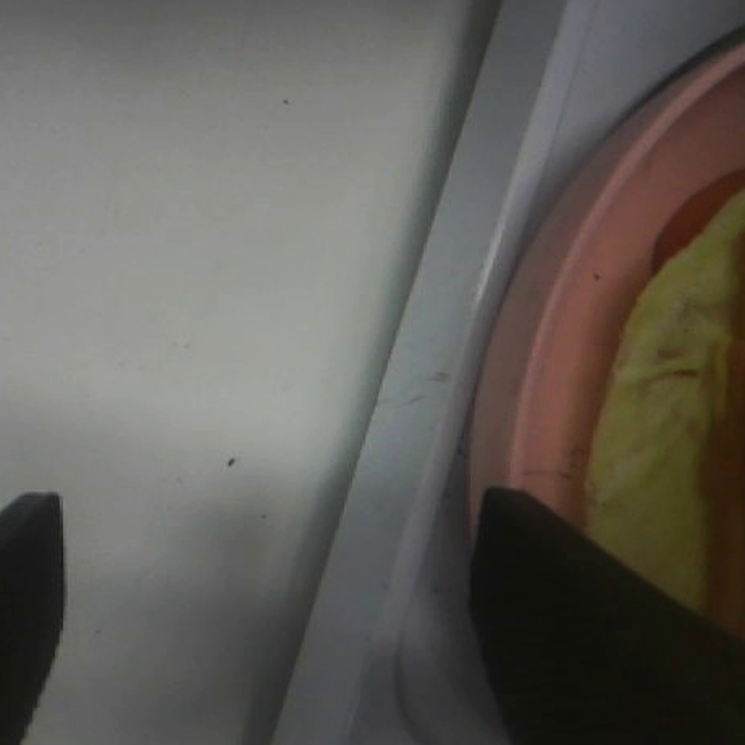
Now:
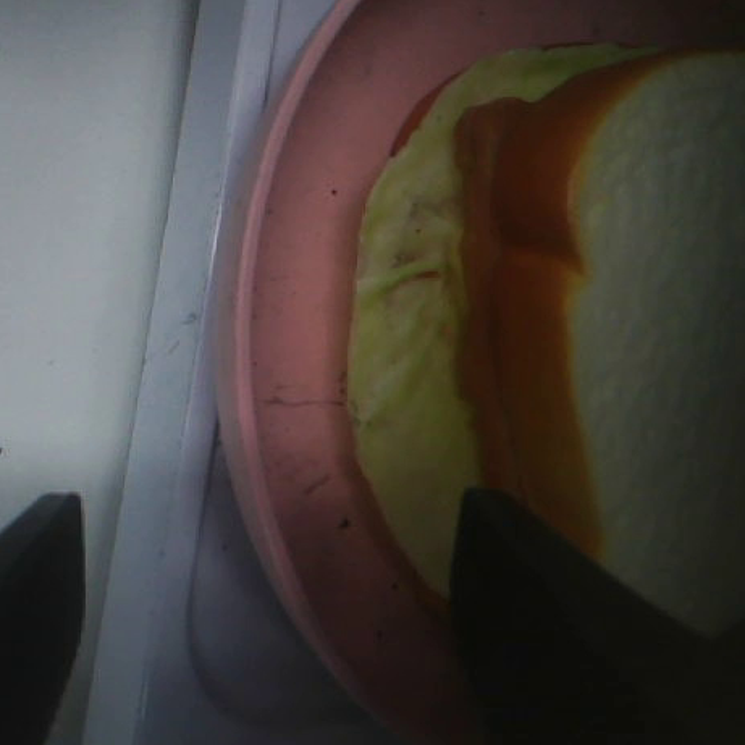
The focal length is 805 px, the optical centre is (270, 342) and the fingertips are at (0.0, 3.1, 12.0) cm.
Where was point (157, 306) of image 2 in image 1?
[397, 355]
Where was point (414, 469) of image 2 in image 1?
[639, 554]
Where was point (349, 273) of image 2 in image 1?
[603, 357]
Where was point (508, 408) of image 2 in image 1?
out of view
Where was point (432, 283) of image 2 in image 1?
[689, 382]
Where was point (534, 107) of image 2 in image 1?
out of view
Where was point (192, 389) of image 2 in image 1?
[435, 442]
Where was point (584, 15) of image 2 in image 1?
out of view
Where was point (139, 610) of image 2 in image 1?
[355, 631]
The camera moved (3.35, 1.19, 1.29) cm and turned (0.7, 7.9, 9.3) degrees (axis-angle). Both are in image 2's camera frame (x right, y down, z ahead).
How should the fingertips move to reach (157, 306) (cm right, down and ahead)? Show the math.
Match in image 1: (397, 355)
Lens distortion: small
With the camera's turn undone = (397, 355) rotated by (-0.7, -7.9, -9.3) degrees = (287, 353)
Disparity in x = 287 - 157 = 130 px
Pixels from centre = 287 - 270 = 17 px
Depth = (focal length * move right - pixels from centre * move ahead) / disparity = (805 * 3.35 - 17 * 1.29) / 130 = (2696.75 - 21.93) / 130 = 2674.82 / 130 = 20.6 cm
Right of the camera = (x - centre x) * depth / focal length = (157 - 270) * 20.6 / 805 = -2.9 cm
Down from the camera = (y - centre y) * depth / focal length = (306 - 342) * 20.6 / 805 = -0.9 cm
From the fingertips = (right, down, depth) - fingertips = (-2.9, -0.9, 20.6) - (0.0, 3.1, 12.0) = (-2.9, -4.0, 8.6) cm
Would the fingertips close on that exact spot? no
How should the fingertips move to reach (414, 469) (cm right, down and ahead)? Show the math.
Match in image 1: (639, 554)
Lens distortion: small
With the camera's turn undone = (639, 554) rotated by (-0.7, -7.9, -9.3) degrees = (541, 502)
Disparity in x = 541 - 414 = 127 px
Pixels from centre = 541 - 270 = 271 px
Depth = (focal length * move right - pixels from centre * move ahead) / disparity = (805 * 3.35 - 271 * 1.29) / 127 = (2696.75 - 349.59) / 127 = 2347.16 / 127 = 18.5 cm
Right of the camera = (x - centre x) * depth / focal length = (414 - 270) * 18.5 / 805 = 3.3 cm
Down from the camera = (y - centre y) * depth / focal length = (469 - 342) * 18.5 / 805 = 2.9 cm
From the fingertips = (right, down, depth) - fingertips = (3.3, 2.9, 18.5) - (0.0, 3.1, 12.0) = (3.3, -0.2, 6.5) cm
Would the fingertips close on that exact spot? no
